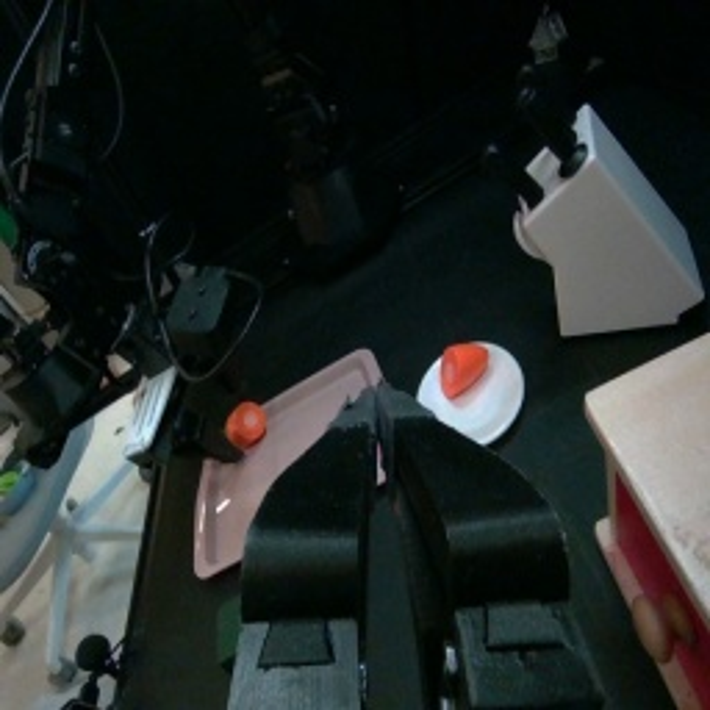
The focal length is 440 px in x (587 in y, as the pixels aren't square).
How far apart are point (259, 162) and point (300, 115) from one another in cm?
20.8

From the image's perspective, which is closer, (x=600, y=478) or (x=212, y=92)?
(x=600, y=478)

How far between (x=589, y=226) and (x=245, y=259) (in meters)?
0.557

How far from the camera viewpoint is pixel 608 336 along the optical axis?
1.376 feet

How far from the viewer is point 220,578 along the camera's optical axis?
0.448m

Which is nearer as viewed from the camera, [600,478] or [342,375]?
[600,478]

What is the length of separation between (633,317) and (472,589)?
41.0 centimetres

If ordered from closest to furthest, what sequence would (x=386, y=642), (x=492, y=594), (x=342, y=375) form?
(x=492, y=594) < (x=386, y=642) < (x=342, y=375)

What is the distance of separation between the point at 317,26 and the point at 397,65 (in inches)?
5.44

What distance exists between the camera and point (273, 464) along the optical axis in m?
0.507

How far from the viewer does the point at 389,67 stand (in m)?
0.706

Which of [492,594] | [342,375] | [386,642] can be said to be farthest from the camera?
[342,375]

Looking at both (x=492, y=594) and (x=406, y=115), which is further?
(x=406, y=115)

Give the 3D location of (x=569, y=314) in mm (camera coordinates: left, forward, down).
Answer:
(-205, 419, -28)

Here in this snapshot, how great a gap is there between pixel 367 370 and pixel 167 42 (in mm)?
479

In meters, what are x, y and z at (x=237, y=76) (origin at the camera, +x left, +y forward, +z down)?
(0.188, 0.677, -0.324)

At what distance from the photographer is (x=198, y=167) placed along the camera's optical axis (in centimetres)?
72.2

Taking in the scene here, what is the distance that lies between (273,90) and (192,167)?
24.3 cm

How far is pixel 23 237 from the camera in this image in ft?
1.218

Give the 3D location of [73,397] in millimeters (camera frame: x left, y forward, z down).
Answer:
(241, 366, 29)

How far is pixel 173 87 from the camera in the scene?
0.665m

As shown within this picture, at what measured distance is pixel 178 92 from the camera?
2.199 ft

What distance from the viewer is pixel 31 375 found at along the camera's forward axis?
0.362m
